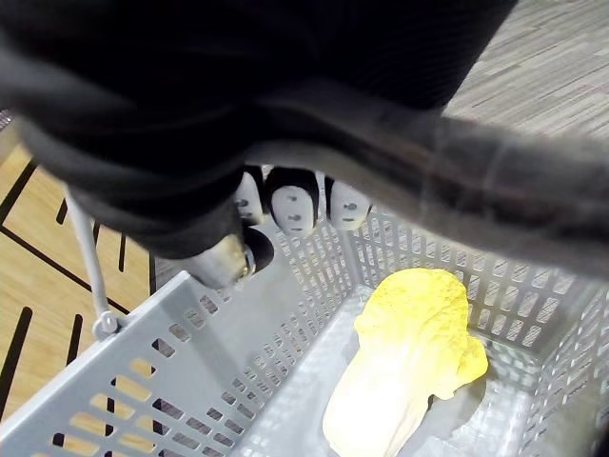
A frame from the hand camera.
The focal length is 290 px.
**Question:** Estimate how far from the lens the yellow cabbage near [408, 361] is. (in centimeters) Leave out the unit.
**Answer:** 23.4

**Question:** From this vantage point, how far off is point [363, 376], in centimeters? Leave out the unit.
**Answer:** 24.0

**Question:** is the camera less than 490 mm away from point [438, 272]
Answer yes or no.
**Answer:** yes

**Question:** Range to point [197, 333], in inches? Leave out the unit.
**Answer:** 8.3

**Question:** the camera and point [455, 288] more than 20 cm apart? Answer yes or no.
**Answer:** yes

